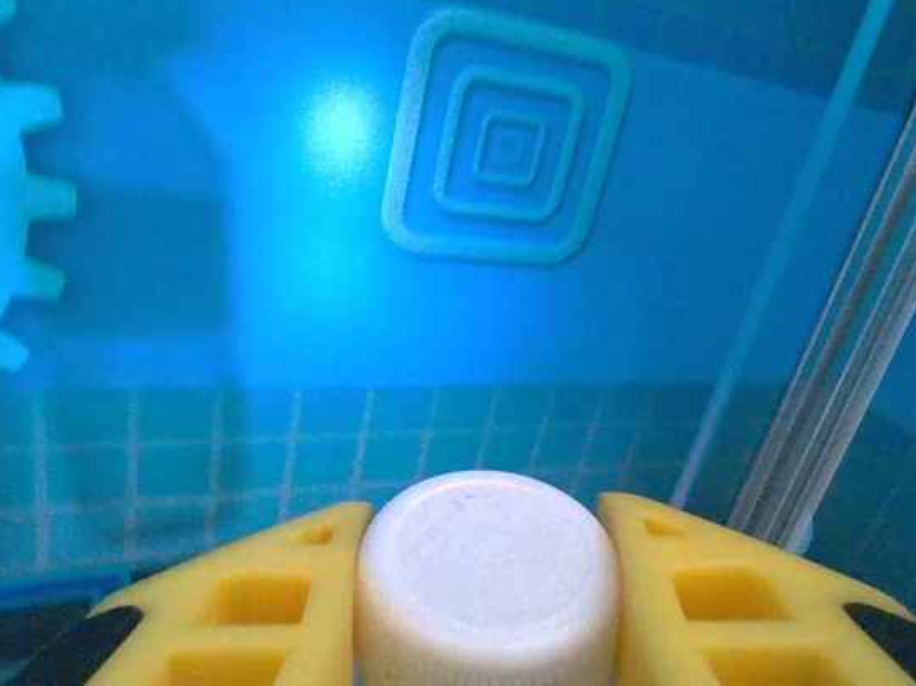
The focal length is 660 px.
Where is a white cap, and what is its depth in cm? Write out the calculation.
Position in the image: (486, 569)
Endpoints: (358, 578), (619, 578)
Span in pixels = 619 - 358 = 261 px
Real span: about 3.1 cm
Depth = focal length * real span / span in pixels = 660 * 3.1 / 261 = 7.8 cm
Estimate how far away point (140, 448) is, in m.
0.313
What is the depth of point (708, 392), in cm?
44.6
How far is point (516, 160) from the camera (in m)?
0.323
